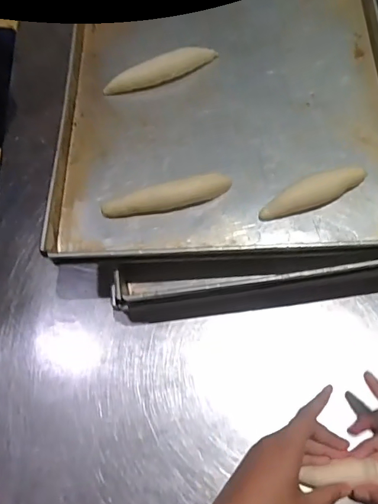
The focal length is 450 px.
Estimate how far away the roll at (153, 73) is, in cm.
54.8
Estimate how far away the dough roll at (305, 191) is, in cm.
48.1
